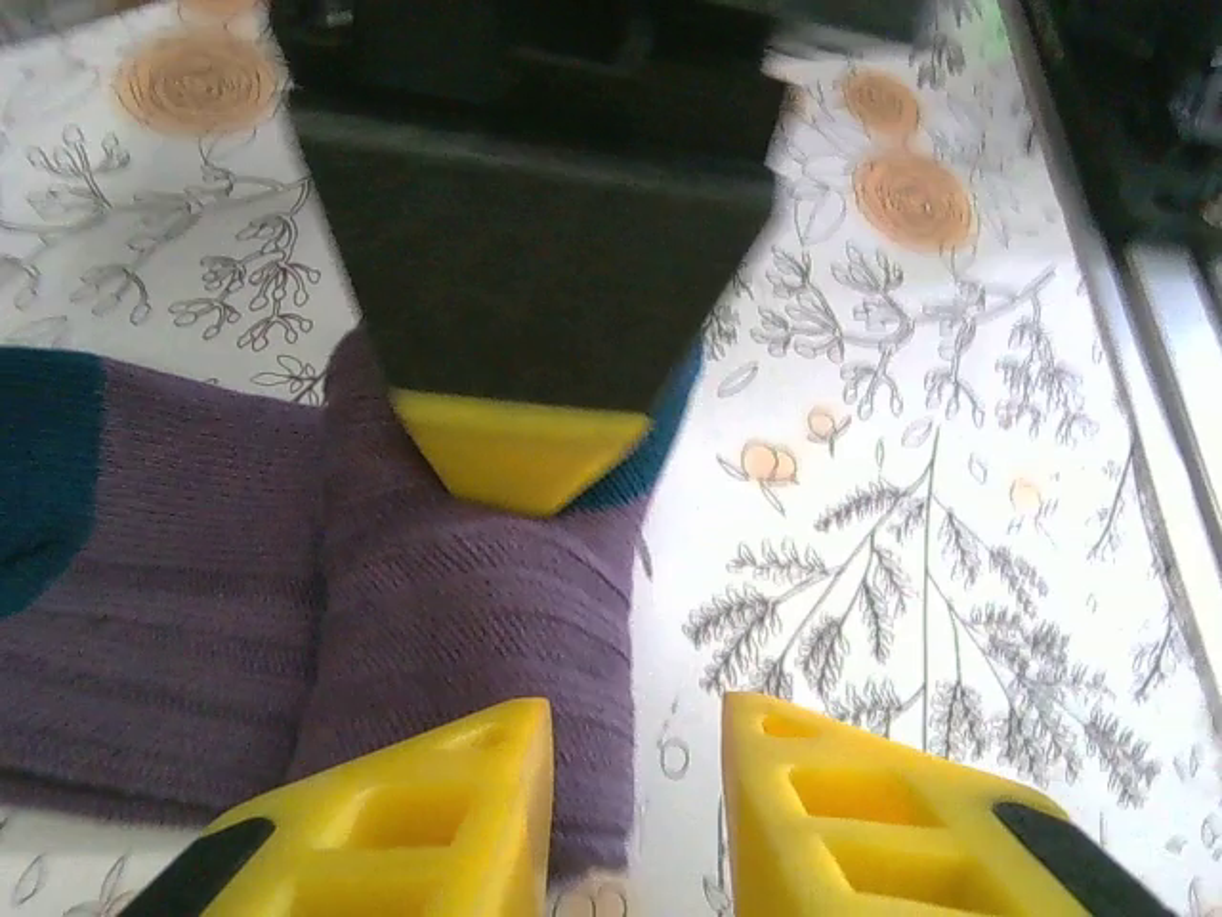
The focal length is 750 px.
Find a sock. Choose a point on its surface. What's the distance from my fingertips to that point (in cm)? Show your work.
Where the fingertips would meet: at (631, 732), depth ~ 9.4 cm
Sock: at (163, 591), depth ~ 13.2 cm
Ahead = object depth - fingertip depth = 13.2 - 9.4 = 3.8 cm
Right of the fingertips ~ -8.3 cm
Down from the fingertips ~ -1.1 cm
Distance = sqrt(ahead**2 + right**2 + down**2) = sqrt(3.8**2 + (-8.3)**2 + (-1.1)**2) = 9.2 cm
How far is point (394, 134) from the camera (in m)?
0.081
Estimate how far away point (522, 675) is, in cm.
10.8
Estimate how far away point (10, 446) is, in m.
0.133
